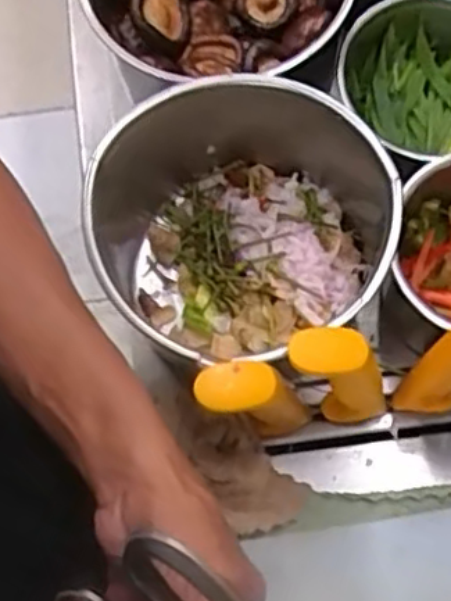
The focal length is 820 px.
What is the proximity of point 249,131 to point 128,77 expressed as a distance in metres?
0.111

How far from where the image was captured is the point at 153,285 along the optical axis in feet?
1.914

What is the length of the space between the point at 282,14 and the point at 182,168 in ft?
0.422

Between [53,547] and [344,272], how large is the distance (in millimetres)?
268

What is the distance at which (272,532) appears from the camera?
496 mm

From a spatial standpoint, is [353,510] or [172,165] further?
[172,165]

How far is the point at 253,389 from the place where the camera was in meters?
0.425

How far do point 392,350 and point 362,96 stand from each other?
0.584 feet

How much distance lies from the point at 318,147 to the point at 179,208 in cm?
10.7

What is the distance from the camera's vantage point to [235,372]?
0.425 metres

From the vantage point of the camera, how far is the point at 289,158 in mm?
571

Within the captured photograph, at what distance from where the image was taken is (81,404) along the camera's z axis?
393mm

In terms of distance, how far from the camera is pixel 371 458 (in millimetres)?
527

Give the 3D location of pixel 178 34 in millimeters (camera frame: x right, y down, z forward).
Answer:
(-31, -175, 554)

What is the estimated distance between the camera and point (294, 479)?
1.727ft

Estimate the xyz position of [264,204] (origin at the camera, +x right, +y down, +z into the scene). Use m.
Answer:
(0.027, -0.065, 0.568)

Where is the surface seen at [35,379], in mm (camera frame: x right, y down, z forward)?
(-93, 39, 403)

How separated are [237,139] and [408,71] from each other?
130 mm

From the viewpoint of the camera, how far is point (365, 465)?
525 mm
